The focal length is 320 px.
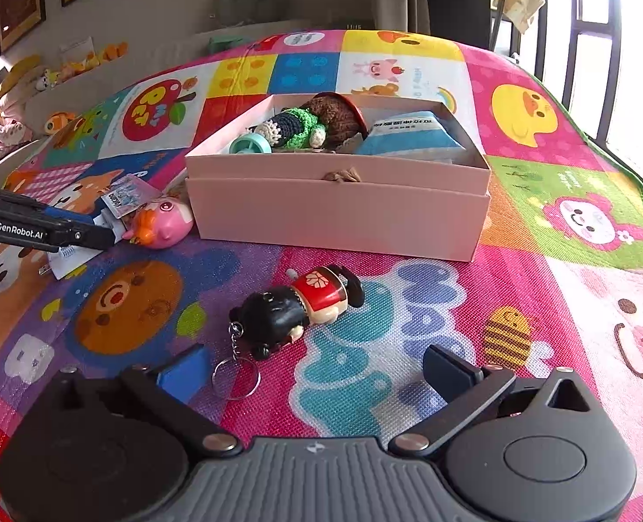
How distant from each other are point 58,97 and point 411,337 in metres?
1.958

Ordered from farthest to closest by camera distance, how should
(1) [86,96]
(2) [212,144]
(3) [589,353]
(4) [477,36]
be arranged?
(1) [86,96], (4) [477,36], (2) [212,144], (3) [589,353]

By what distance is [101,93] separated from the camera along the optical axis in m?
1.112

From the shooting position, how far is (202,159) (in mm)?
192

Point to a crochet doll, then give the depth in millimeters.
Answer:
[297, 124], 260 millimeters

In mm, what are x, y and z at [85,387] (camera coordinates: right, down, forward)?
(-62, 33, 64)

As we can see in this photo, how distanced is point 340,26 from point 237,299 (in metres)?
1.097

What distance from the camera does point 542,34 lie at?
7.203 feet

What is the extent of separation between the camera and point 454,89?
0.393 m

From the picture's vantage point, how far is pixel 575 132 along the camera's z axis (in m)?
0.358

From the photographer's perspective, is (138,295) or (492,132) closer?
(138,295)

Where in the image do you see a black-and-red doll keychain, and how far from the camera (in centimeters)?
[297, 308], 13.7 centimeters

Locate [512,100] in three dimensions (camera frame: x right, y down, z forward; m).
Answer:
(0.284, -0.239, 0.382)

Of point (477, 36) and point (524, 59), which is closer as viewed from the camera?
point (477, 36)

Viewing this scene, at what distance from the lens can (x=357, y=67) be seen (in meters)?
0.419

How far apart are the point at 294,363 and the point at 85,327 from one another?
14.2cm

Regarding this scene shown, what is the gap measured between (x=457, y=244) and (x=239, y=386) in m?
0.154

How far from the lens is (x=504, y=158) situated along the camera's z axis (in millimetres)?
348

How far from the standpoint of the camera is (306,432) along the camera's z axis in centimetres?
12.5

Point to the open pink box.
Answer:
[337,201]

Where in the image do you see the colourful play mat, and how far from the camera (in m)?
(551, 218), 0.257 m
